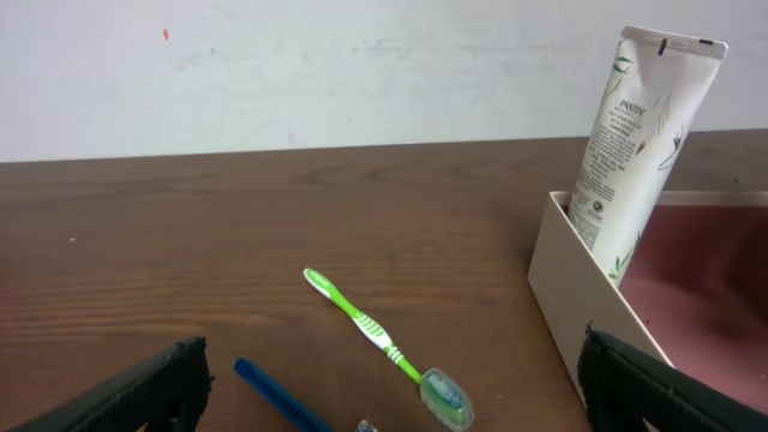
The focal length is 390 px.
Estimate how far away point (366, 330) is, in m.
0.295
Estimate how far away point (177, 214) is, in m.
0.448
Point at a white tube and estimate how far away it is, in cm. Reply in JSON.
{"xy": [665, 66], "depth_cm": 21.2}
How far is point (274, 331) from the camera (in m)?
0.307
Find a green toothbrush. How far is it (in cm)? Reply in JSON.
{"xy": [444, 396], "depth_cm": 23.7}
